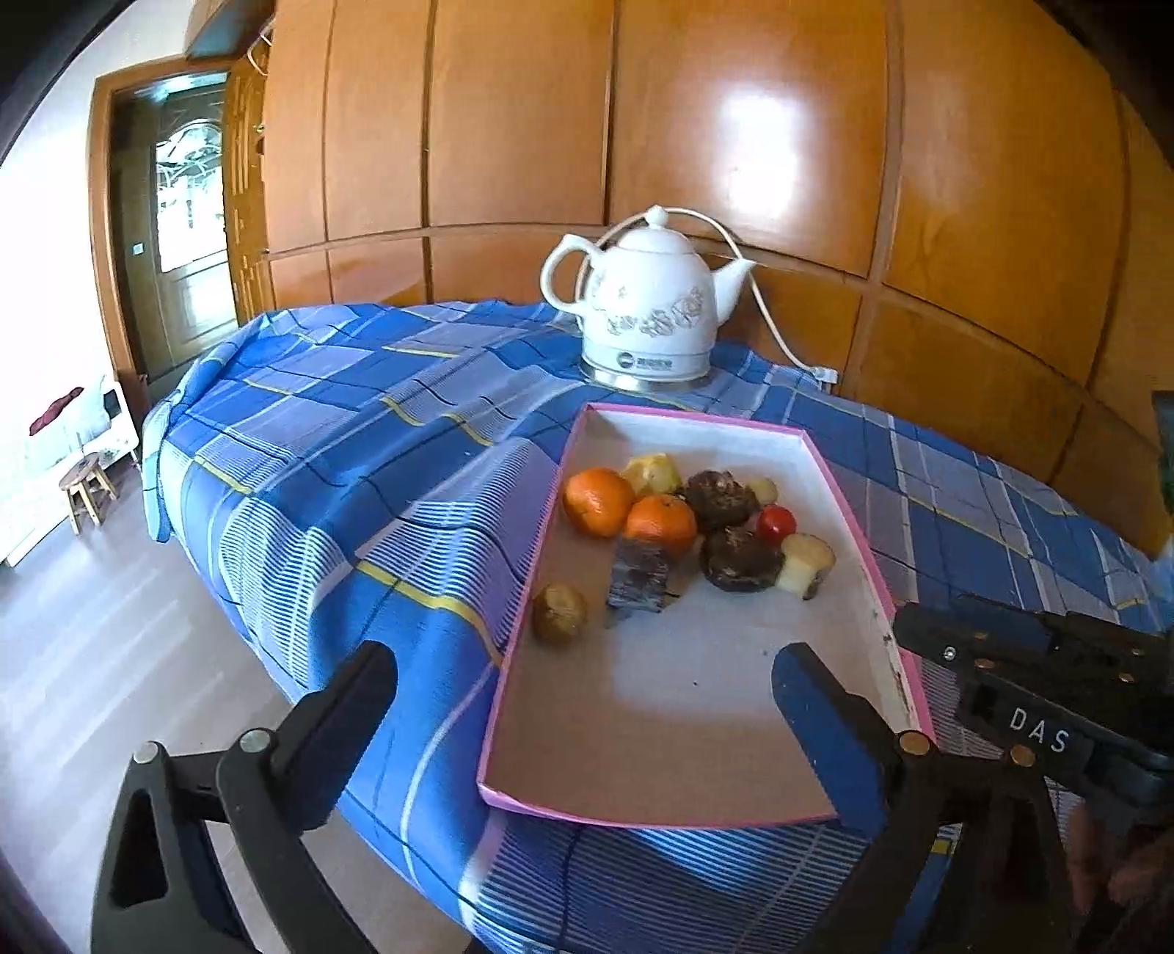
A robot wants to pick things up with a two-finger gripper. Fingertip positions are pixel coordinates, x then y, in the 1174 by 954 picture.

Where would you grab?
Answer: [[588, 587], [682, 605]]

